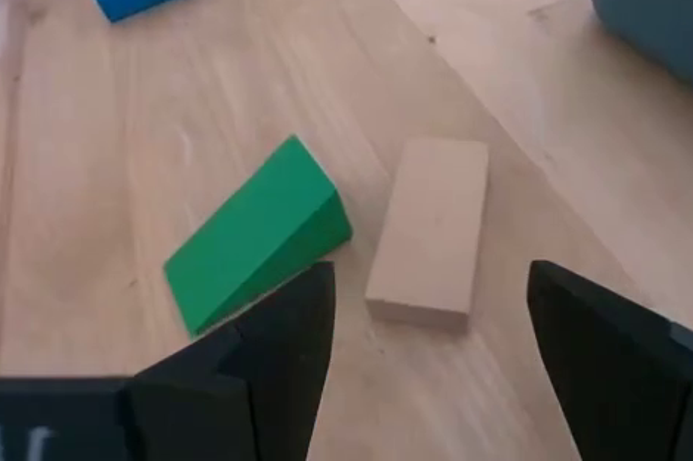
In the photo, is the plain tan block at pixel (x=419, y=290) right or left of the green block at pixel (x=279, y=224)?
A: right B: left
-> A
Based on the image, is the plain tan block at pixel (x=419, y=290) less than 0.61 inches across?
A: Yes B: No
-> B
